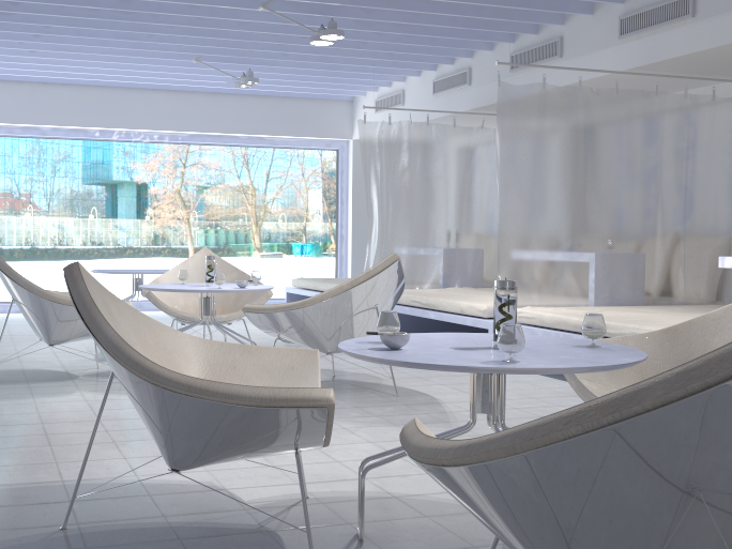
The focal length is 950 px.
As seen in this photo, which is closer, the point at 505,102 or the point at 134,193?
the point at 505,102

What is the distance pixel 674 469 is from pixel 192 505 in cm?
186

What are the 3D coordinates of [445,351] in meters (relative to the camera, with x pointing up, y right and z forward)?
(-0.20, 0.21, 2.53)

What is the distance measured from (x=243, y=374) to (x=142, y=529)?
1.92 ft

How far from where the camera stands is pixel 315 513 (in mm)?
2862

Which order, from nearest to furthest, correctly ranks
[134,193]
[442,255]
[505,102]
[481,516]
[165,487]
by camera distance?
[481,516]
[165,487]
[505,102]
[442,255]
[134,193]

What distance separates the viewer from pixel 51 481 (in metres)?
3.14

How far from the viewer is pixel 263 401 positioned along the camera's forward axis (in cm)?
222

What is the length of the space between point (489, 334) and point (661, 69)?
4253mm

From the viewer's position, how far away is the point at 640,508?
1431mm

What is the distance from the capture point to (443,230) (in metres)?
8.52

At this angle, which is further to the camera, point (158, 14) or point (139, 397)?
point (158, 14)

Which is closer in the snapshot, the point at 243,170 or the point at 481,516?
the point at 481,516

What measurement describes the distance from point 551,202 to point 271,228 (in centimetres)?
680

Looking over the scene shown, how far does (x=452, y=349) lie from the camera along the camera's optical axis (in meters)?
2.58

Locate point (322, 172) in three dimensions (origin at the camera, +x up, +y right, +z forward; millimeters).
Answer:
(1388, -595, 12959)

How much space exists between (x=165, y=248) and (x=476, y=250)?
196 inches

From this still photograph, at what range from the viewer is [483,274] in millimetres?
8733

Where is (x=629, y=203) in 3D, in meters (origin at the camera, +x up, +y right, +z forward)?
(0.48, 1.79, 6.64)

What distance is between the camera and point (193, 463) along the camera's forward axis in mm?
2441

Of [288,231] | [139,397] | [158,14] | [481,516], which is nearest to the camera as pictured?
[481,516]

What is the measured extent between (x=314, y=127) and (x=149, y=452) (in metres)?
7.78

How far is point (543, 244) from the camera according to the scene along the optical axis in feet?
20.8
